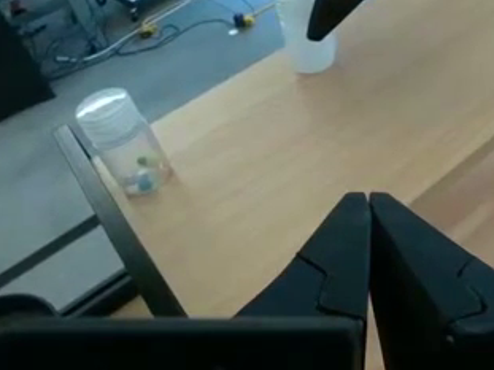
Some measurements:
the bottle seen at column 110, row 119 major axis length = 2.7 inches
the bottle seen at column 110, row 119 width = 1.3 inches
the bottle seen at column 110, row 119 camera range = 11.7 inches
